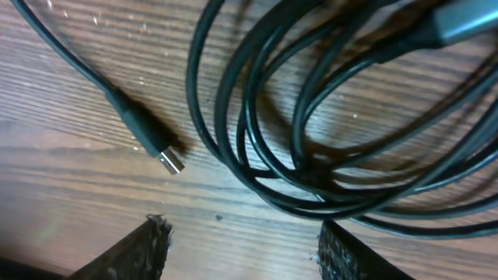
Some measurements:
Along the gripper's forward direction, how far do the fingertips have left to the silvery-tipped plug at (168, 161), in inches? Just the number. 1.5
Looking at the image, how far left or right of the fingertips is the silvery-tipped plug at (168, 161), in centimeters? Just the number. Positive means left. 3.8
